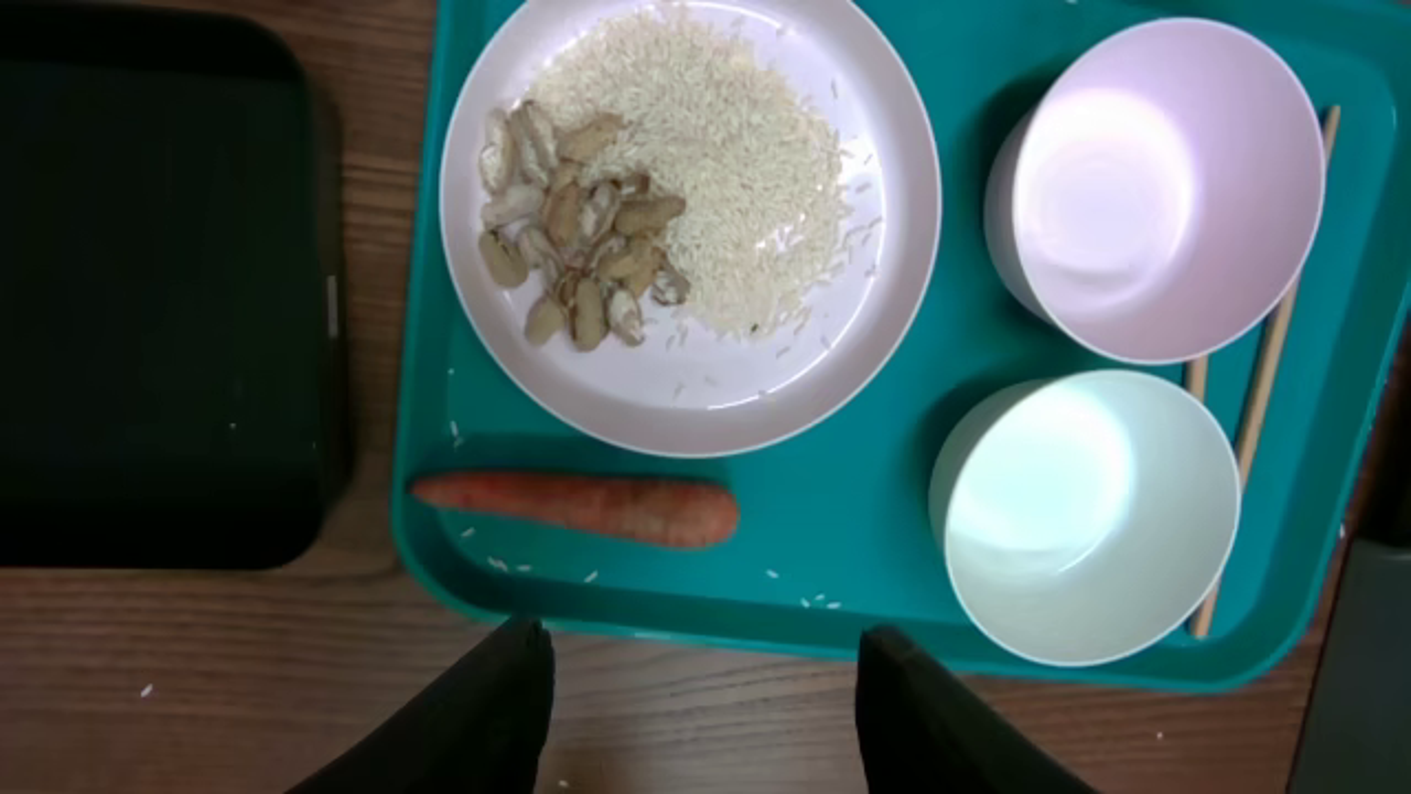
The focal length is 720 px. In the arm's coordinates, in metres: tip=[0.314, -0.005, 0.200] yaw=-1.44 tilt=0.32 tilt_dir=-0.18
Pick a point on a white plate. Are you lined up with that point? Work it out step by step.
White plate: pixel (708, 398)
Spot straight below the gripper: (657, 405)
Error right in the image ≈ 0.020 m
Error up in the image ≈ 0.002 m
Image right, in the arm's axes = (cos(yaw), sin(yaw)) = (cos(-1.44), sin(-1.44)) = (0.130, -0.991)
Image up, in the arm's axes = (-sin(yaw), cos(yaw)) = (0.991, 0.130)
Move = error right × image right + error up × image up = 0.020 × (0.130, -0.991) + 0.002 × (0.991, 0.130) = (0.005, -0.020) m
New position = tip + move = (0.314, -0.005) + (0.005, -0.020) = (0.319, -0.025) m
Distance to move = √(0.005² + (-0.020)²) = 0.021 m
Lined up (within 0.02 m)? 0.021 ≥ 0.02, so no
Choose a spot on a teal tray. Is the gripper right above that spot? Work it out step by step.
Teal tray: pixel (830, 488)
Spot straight below the gripper: (657, 405)
Error right in the image ≈ 0.074 m
Error up in the image ≈ -0.038 m
Image right, in the arm's axes = (cos(yaw), sin(yaw)) = (cos(-1.44), sin(-1.44)) = (0.130, -0.991)
Image up, in the arm's axes = (-sin(yaw), cos(yaw)) = (0.991, 0.130)
Move = error right × image right + error up × image up = 0.074 × (0.130, -0.991) + (-0.038) × (0.991, 0.130) = (-0.028, -0.078) m
New position = tip + move = (0.314, -0.005) + (-0.028, -0.078) = (0.286, -0.083) m
Distance to move = √((-0.028)² + (-0.078)²) = 0.083 m
Lined up (within 0.02 m)? 0.083 ≥ 0.02, so no
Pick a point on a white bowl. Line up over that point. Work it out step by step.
White bowl: pixel (1085, 477)
Spot straight below the gripper: (657, 405)
Error right in the image ≈ 0.190 m
Error up in the image ≈ -0.035 m
Image right, in the arm's axes = (cos(yaw), sin(yaw)) = (cos(-1.44), sin(-1.44)) = (0.130, -0.991)
Image up, in the arm's axes = (-sin(yaw), cos(yaw)) = (0.991, 0.130)
Move = error right × image right + error up × image up = 0.190 × (0.130, -0.991) + (-0.035) × (0.991, 0.130) = (-0.010, -0.193) m
New position = tip + move = (0.314, -0.005) + (-0.010, -0.193) = (0.304, -0.198) m
Distance to move = √((-0.010)² + (-0.193)²) = 0.193 m
Already lined up (within 0.02 m)? 0.193 ≥ 0.02, so no
